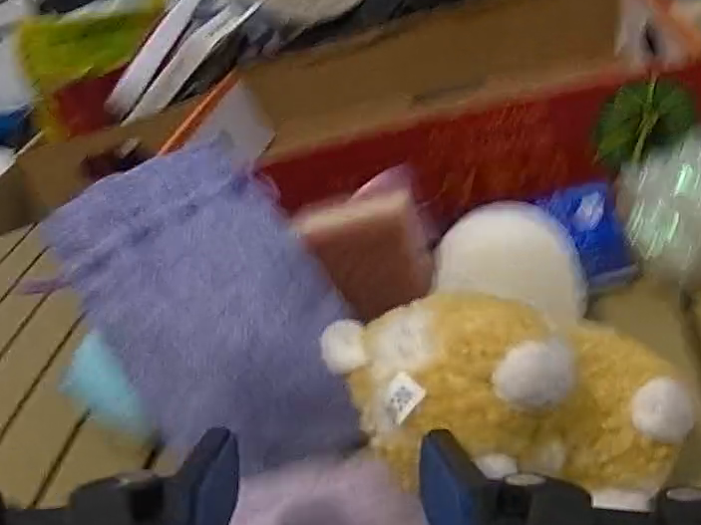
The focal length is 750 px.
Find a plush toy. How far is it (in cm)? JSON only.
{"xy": [479, 351], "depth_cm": 19.7}
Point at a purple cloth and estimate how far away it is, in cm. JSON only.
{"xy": [185, 265], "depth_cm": 28.3}
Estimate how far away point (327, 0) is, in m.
0.645
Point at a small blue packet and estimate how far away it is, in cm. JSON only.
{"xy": [584, 211], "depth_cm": 32.5}
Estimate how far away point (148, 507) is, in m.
0.098
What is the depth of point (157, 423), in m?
0.272
